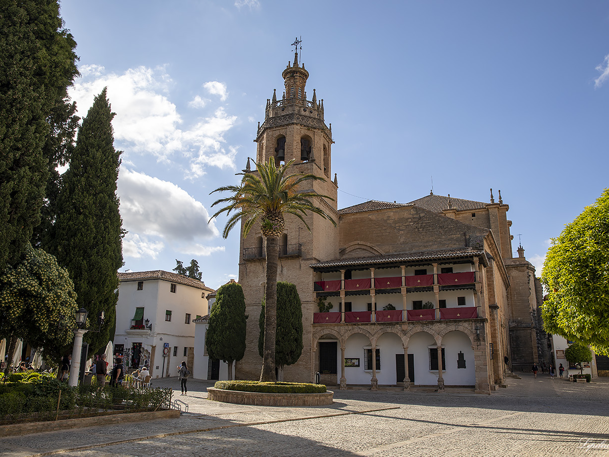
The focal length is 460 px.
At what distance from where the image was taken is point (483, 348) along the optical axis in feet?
83.9

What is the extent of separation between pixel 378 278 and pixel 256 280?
8.41m

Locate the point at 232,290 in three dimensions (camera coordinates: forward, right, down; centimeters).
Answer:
(3055, -478, 409)

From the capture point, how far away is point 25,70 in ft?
44.2

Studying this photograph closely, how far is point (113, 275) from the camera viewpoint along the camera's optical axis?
18157 millimetres

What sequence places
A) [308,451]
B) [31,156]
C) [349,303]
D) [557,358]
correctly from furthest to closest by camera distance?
[557,358], [349,303], [31,156], [308,451]

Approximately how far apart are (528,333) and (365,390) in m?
26.8

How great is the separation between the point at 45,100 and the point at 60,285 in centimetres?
562

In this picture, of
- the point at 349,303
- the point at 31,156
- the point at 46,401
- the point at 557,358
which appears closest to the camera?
the point at 46,401

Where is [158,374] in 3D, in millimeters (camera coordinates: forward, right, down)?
(34952, -11008, 11065)

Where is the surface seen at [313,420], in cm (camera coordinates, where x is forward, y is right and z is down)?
(1370, 26, 574)

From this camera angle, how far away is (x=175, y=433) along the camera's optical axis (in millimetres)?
10399

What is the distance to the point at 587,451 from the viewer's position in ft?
30.9

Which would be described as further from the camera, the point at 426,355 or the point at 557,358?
the point at 557,358

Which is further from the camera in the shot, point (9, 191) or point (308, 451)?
point (9, 191)

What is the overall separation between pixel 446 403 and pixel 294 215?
52.8ft

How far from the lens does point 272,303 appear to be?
818 inches

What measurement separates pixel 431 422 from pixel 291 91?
27.4m

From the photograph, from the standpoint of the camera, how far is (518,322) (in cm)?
4772

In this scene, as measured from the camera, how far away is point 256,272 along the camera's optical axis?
1268 inches

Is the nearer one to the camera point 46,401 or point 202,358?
point 46,401

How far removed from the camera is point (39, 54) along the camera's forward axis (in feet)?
45.8

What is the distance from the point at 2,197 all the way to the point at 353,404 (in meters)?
14.4
